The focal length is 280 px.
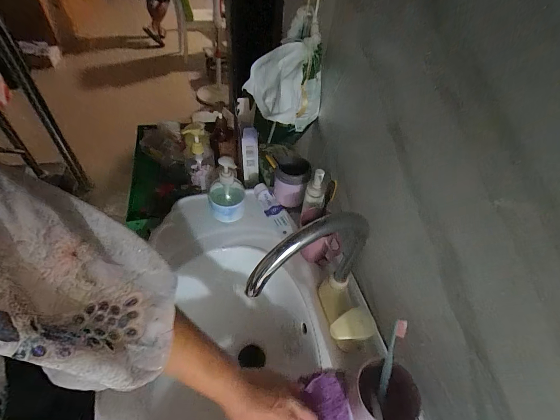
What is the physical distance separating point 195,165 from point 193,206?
10.7 centimetres

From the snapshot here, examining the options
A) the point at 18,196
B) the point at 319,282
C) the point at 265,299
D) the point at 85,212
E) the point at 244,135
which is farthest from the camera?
the point at 244,135

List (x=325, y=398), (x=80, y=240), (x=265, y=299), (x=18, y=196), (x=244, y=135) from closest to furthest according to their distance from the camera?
(x=18, y=196)
(x=80, y=240)
(x=325, y=398)
(x=265, y=299)
(x=244, y=135)

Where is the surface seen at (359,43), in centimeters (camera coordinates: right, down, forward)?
(13.5, -28.4, 47.7)

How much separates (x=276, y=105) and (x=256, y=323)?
0.486 m

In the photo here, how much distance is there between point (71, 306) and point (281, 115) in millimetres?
428

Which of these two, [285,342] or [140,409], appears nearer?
[140,409]

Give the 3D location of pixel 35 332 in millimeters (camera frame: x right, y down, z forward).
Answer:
(-176, 88, 202)

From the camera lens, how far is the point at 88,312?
0.268 metres

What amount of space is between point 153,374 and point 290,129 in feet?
1.710

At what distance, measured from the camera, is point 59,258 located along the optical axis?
0.815 ft

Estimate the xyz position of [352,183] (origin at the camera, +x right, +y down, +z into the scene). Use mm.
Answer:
(196, -71, 757)

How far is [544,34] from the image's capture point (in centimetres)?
44.9

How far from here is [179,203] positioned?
0.705 metres

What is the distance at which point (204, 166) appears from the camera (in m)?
0.731

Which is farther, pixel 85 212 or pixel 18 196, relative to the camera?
pixel 85 212

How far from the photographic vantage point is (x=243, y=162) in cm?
81.1

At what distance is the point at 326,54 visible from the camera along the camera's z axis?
536 mm

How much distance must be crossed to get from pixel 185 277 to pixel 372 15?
0.617 m

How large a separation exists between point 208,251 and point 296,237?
1.223 feet

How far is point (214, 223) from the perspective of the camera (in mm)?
681

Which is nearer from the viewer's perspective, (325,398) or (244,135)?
(325,398)

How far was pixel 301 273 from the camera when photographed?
2.011 feet
